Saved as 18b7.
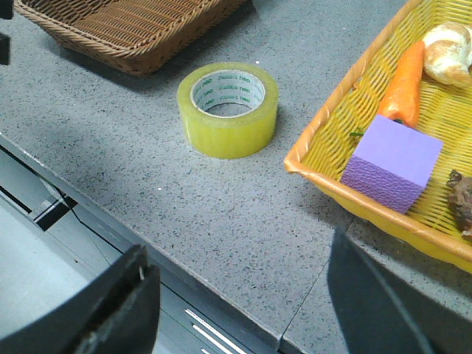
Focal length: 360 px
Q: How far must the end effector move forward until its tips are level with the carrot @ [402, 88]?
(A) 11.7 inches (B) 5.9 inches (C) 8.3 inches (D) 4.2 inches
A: (A)
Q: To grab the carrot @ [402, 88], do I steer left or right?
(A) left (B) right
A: (B)
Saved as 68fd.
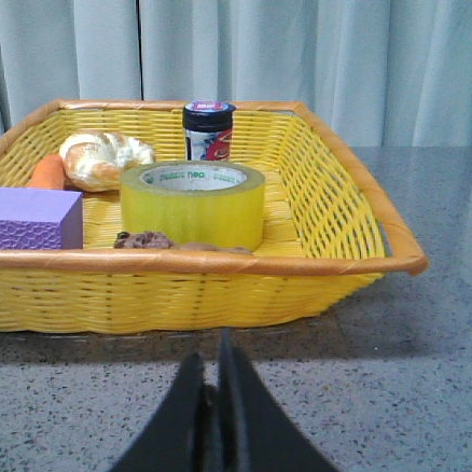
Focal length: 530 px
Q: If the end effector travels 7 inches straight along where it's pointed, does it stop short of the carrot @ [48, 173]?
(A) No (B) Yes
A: (B)
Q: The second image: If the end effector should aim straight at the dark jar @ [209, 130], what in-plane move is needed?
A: left by 0.1 inches and up by 0.0 inches
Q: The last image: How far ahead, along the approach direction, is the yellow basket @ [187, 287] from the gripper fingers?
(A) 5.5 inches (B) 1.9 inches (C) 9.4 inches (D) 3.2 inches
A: (A)
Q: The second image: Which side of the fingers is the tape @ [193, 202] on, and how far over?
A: left by 0.5 inches
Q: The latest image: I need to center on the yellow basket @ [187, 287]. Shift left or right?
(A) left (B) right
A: (A)
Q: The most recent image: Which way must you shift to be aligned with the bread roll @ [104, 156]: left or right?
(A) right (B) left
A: (B)
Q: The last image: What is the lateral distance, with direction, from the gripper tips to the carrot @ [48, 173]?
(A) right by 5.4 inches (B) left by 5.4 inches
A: (B)
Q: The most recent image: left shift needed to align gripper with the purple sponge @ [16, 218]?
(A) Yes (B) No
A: (A)
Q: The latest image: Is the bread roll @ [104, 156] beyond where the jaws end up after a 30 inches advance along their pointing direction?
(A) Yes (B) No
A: (B)
